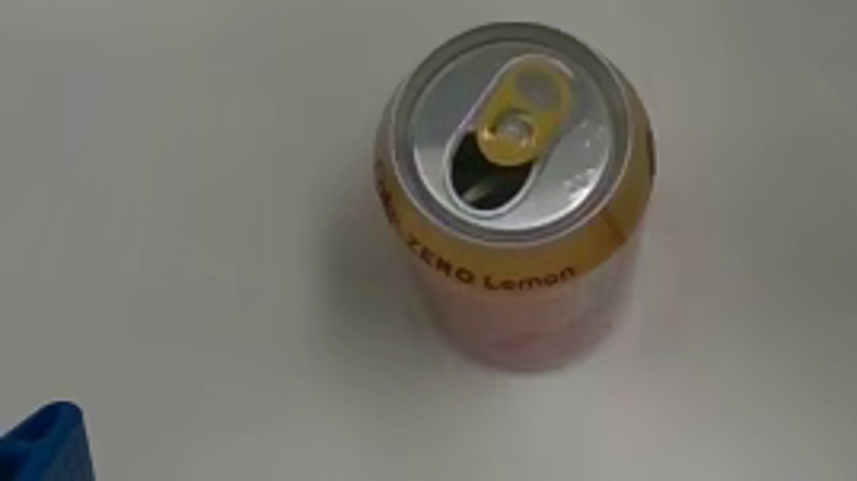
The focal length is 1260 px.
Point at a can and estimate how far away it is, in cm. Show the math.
Location: (520, 195)
Opposite edges: (378, 160), (638, 225)
Size in pixels = √((638 − 378)² + (225 − 160)²) = 268 px
True size ≈ 6.1 cm
Distance from the camera = focal length × true size / size in pixels = 1260 × 6.1 / 268 = 28.7 cm
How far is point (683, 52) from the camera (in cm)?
43.1
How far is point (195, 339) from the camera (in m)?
0.39
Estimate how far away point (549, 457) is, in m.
0.38
